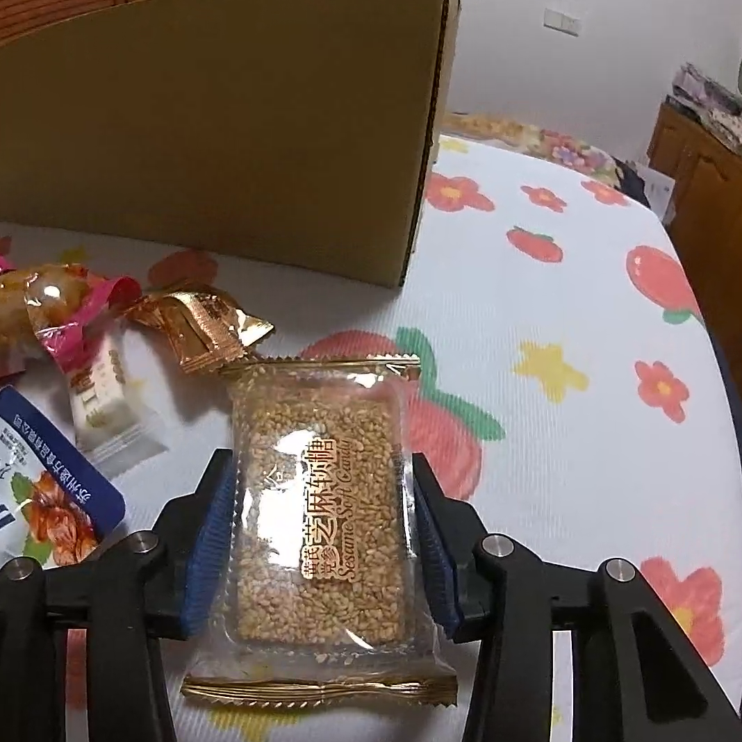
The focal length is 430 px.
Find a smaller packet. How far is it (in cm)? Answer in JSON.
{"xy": [208, 330], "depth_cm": 13.8}
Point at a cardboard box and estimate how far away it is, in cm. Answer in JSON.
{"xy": [269, 120], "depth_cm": 13.7}
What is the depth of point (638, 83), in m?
1.26
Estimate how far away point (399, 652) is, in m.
0.07
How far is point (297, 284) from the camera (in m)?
0.18
